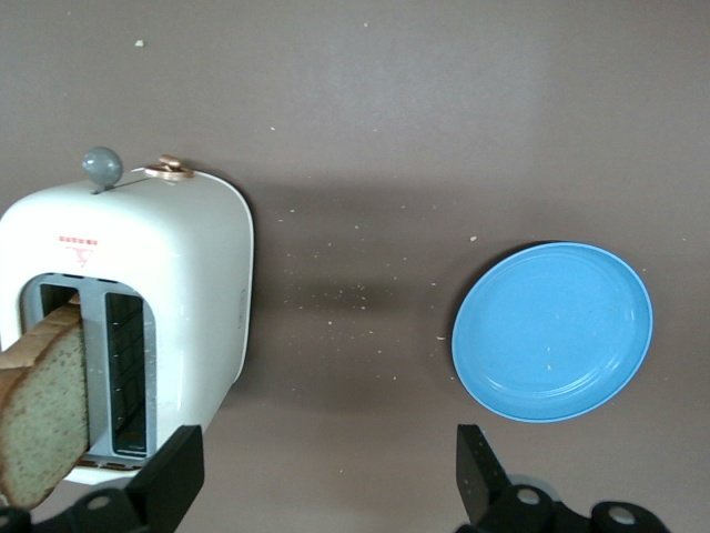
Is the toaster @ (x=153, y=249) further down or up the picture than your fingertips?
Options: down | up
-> up
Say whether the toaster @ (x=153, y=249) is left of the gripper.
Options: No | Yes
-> Yes
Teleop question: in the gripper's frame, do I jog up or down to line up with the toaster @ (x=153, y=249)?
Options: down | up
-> up
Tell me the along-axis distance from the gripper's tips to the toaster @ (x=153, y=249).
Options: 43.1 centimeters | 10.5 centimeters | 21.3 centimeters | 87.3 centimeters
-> 10.5 centimeters
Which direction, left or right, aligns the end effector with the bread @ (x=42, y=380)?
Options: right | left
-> left
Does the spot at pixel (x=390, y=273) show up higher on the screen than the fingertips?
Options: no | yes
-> yes
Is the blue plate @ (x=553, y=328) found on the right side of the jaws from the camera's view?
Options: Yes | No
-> Yes
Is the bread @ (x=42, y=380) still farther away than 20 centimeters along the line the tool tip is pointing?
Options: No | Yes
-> No
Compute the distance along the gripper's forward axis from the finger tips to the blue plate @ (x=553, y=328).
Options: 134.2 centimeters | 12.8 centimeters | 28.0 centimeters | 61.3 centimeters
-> 28.0 centimeters
